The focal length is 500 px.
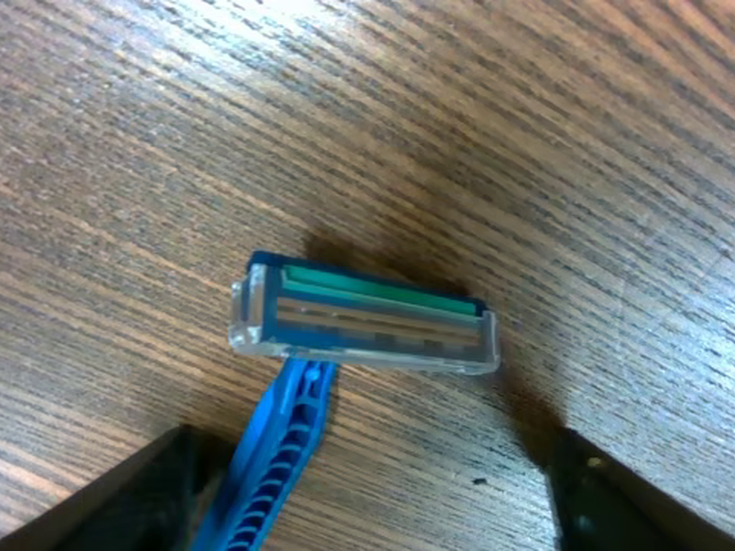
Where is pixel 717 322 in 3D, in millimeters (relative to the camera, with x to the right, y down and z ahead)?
(62, 8, 87)

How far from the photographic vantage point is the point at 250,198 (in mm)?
81

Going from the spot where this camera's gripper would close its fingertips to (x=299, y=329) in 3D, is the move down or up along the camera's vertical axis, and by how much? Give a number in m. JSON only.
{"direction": "up", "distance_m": 0.027}

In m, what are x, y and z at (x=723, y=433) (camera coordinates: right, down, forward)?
(0.070, 0.031, 0.096)

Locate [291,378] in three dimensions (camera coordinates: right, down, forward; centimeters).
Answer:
(-1.2, 1.7, 8.1)

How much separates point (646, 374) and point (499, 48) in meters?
0.06

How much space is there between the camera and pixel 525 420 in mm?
95

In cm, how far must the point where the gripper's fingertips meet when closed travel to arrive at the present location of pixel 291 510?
2.6

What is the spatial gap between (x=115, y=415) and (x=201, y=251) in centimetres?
4.1

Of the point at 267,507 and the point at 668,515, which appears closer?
the point at 668,515

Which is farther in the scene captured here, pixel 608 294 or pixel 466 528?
pixel 466 528

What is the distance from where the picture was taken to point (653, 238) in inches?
3.21

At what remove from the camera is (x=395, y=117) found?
76mm

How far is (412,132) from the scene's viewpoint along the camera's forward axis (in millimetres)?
76

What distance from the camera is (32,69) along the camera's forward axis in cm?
7.5

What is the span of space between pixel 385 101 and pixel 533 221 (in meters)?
0.03

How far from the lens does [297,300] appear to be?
0.214ft

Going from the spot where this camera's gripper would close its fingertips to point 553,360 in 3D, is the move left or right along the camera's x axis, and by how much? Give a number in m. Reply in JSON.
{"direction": "right", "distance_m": 0.034}

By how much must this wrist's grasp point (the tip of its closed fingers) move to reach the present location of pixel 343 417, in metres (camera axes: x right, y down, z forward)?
(-0.005, -0.007, 0.001)

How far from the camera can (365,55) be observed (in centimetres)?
7.3

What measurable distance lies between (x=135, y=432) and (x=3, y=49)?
2.77 inches

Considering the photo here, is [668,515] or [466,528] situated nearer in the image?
[668,515]

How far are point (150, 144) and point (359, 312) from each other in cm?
4.2

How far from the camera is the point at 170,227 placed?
83 millimetres

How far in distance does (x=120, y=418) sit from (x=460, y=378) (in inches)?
2.65

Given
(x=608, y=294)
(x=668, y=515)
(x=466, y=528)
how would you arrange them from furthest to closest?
(x=466, y=528) → (x=608, y=294) → (x=668, y=515)

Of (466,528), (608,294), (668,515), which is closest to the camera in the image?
(668,515)
